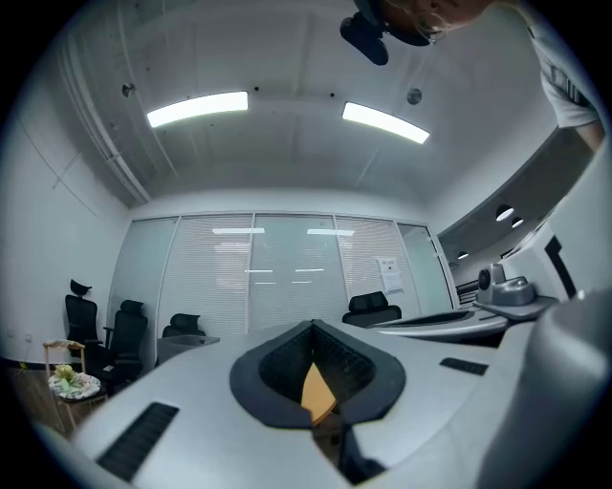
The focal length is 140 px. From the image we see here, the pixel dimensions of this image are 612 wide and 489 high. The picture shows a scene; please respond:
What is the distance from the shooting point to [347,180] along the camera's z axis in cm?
235.1

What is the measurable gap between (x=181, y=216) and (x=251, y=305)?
1540 millimetres

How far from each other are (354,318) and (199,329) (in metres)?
1.48

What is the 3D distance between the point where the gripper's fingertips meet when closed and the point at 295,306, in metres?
1.38

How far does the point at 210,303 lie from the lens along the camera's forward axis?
4.071 feet

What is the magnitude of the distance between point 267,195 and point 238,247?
33.66 inches

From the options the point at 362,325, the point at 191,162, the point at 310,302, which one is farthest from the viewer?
the point at 191,162

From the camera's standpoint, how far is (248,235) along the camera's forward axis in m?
1.63

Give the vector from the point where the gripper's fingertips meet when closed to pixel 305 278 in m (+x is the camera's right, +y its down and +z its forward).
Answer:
(-0.026, 0.302, 1.400)

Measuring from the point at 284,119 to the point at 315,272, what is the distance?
2172mm

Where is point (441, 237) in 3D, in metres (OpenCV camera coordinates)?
(2.689, -0.157, 2.278)

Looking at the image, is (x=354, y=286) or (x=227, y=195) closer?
(x=354, y=286)

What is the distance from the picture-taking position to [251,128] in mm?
1752

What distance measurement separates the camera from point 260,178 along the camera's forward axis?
2063 mm

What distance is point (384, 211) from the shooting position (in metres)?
2.16

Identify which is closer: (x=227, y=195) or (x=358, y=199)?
(x=227, y=195)

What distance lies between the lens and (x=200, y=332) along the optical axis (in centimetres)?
97.1

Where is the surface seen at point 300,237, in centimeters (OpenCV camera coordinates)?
(-7.8, -9.4, 171.9)

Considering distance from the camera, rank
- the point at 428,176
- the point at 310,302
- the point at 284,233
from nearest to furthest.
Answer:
1. the point at 310,302
2. the point at 284,233
3. the point at 428,176

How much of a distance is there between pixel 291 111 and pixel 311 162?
3.051 ft

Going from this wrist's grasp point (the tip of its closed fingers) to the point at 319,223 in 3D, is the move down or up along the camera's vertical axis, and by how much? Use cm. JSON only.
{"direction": "up", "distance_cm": 34.2}

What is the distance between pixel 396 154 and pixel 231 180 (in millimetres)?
2851

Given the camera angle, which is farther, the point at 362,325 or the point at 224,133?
the point at 224,133

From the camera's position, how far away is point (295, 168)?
2277mm

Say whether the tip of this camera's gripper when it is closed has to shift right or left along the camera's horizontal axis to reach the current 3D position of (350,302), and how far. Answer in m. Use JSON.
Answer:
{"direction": "right", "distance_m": 0.379}

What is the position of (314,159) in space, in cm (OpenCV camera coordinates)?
(12.1, -150.1, 231.5)

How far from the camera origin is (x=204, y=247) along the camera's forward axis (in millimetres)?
1470
